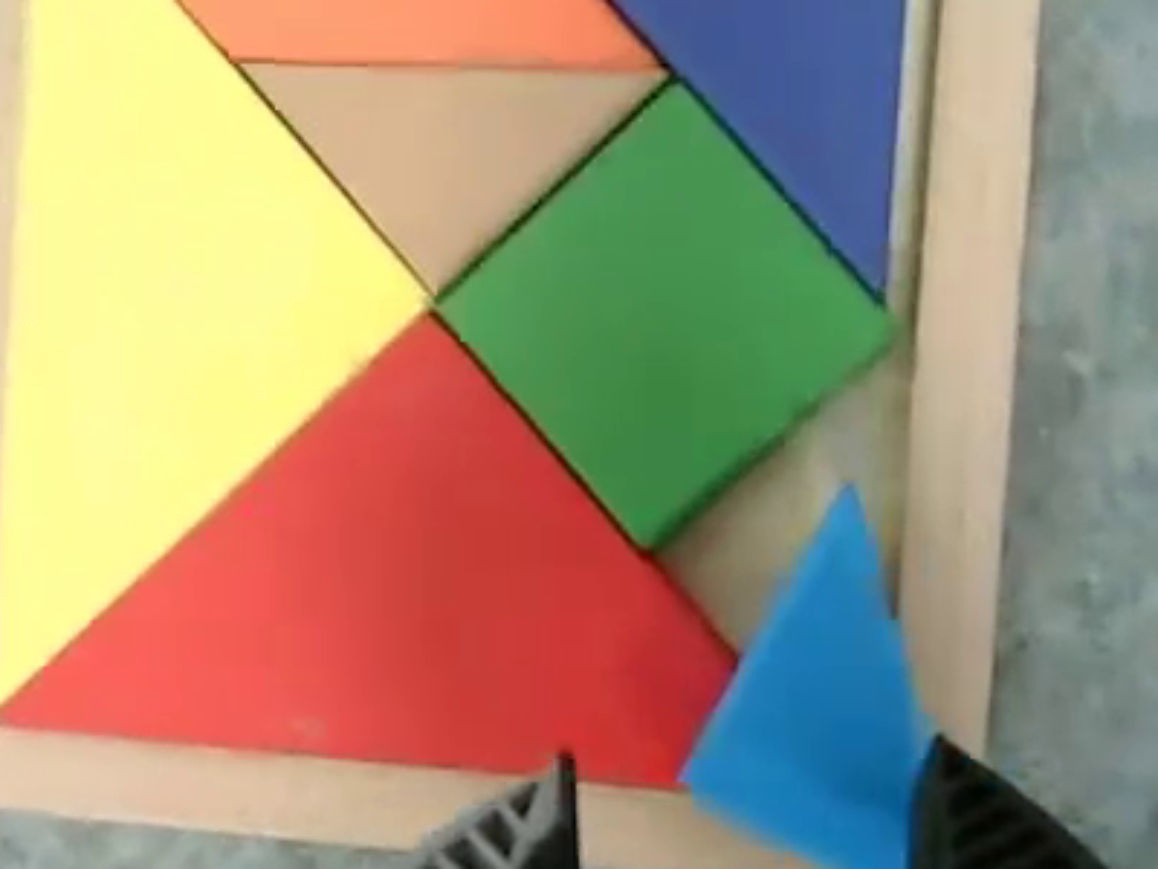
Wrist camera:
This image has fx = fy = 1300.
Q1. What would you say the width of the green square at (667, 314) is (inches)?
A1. roughly 1.5 inches

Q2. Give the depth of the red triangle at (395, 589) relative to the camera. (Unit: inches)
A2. About 6.3 inches.

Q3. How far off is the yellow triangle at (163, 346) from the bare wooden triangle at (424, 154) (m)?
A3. Somewhere around 0.041 metres.

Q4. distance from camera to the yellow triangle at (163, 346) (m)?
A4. Its depth is about 0.162 metres.

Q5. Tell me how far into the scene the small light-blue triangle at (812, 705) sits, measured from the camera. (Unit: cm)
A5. It's about 14.7 centimetres away.

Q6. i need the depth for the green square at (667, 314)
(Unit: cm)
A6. Maybe 15.0 centimetres.

